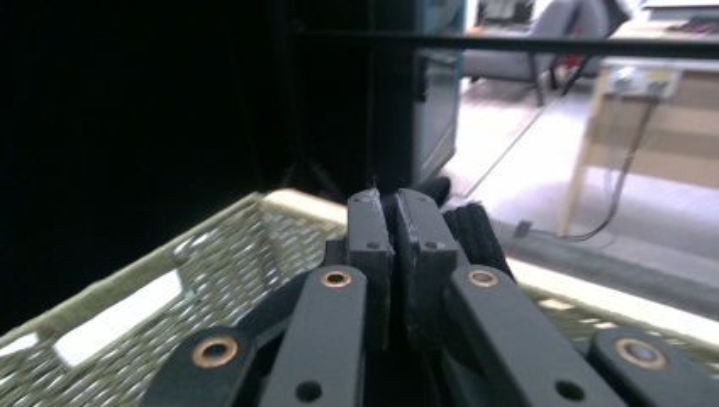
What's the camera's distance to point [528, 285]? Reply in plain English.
The depth of point [528, 285] is 8.1 inches.
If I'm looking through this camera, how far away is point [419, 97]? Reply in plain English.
Point [419, 97] is at a depth of 55.9 inches.
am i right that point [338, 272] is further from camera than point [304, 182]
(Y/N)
N
